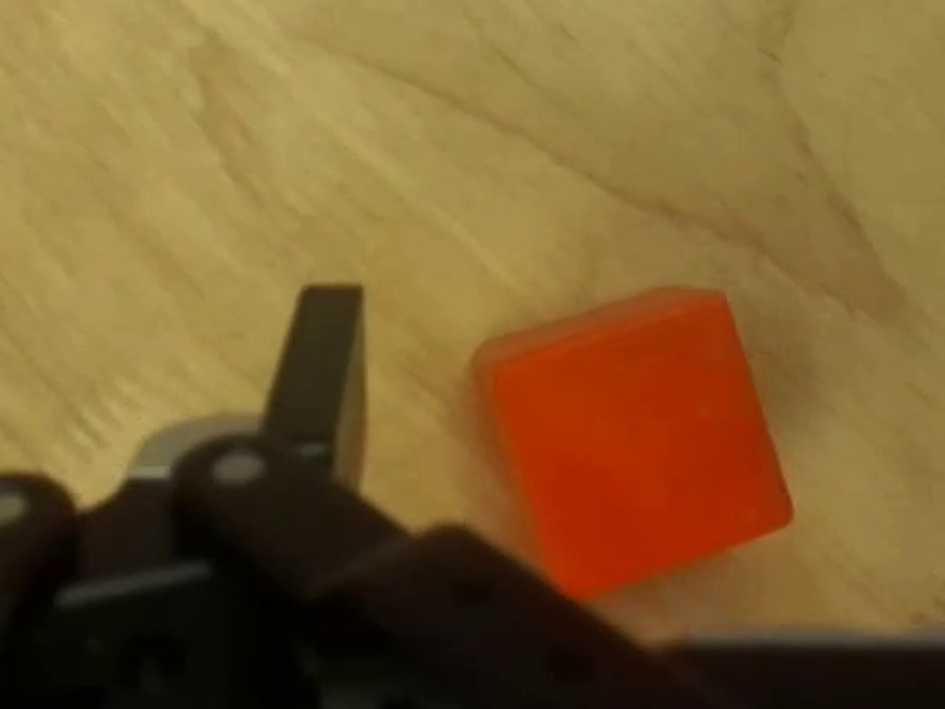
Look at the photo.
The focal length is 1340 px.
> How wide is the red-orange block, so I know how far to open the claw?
3.3 cm
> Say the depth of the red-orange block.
17.3 cm
